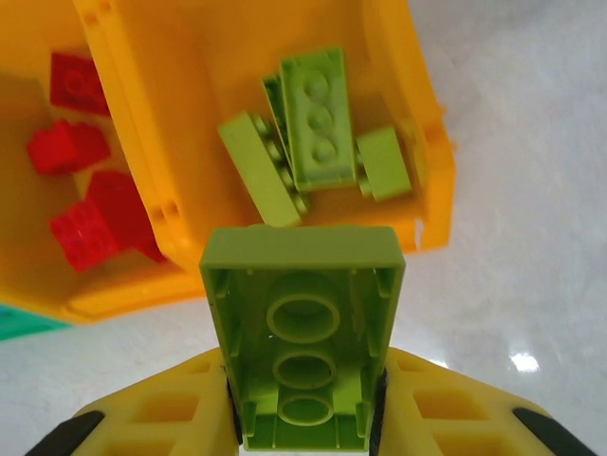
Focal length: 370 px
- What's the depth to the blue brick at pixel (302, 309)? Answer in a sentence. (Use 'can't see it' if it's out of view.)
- can't see it
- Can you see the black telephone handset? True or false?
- false
